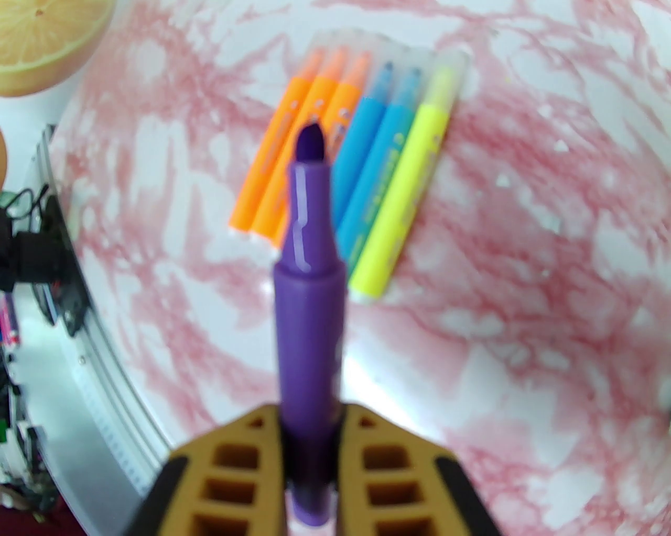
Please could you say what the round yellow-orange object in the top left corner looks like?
It looks like a cut citrus fruit or a citrus slice.
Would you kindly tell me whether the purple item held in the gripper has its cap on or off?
Its cap is off, leaving the dark tip exposed.
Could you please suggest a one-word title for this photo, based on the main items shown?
Markers
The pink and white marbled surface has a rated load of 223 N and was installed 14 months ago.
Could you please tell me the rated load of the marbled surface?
223 N
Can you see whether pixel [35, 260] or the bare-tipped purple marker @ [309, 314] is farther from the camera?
pixel [35, 260]
